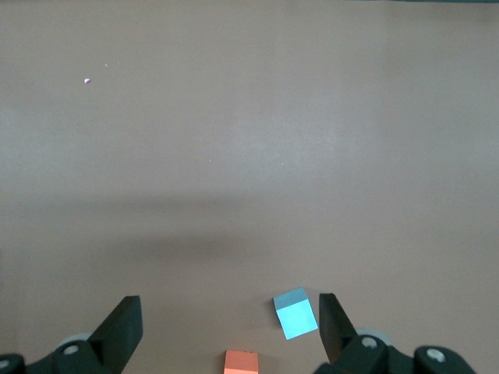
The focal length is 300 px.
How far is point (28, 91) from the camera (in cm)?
55.3
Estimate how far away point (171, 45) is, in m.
0.555
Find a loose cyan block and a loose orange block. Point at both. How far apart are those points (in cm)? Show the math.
Loose cyan block: pixel (296, 313), depth ≈ 53.6 cm
Loose orange block: pixel (241, 361), depth ≈ 56.6 cm
Offset in the image plane ≈ 14.5 cm
Depth offset = 56.6 - 53.6 = 3.0 cm
Total distance = √(offset in the image plane² + depth offset²) = √(14.5² + 3.0²) = 14.8 cm
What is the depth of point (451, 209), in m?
0.587
